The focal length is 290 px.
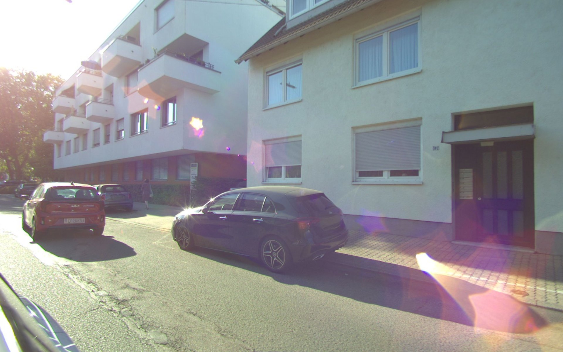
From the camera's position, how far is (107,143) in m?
24.5

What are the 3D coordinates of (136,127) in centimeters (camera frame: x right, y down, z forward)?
(-1005, -328, 2093)

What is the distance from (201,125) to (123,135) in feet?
28.7

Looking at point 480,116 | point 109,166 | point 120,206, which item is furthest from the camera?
point 109,166

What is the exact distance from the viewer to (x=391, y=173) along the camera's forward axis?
7843 mm

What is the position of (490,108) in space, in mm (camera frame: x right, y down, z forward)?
(4590, -1395, 6293)

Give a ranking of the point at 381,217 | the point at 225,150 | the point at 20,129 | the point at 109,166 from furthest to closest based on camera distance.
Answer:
the point at 20,129 → the point at 109,166 → the point at 225,150 → the point at 381,217

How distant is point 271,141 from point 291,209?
607 centimetres

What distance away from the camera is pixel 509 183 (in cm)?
633

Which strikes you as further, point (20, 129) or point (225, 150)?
point (20, 129)

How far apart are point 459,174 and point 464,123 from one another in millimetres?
1163

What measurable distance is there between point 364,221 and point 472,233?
2.52 metres

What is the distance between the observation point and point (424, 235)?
23.6 ft

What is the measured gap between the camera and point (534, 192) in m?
6.04

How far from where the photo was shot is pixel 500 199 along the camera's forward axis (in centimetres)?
639

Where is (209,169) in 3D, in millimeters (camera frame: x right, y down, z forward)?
(-3940, -283, 17132)

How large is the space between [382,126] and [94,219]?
26.1 ft

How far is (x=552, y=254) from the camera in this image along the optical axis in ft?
18.2

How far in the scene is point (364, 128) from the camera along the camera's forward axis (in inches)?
327

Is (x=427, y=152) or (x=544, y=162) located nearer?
(x=544, y=162)

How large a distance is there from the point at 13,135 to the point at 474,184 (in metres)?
61.7

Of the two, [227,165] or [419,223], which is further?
[227,165]

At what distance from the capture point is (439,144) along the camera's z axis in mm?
6979
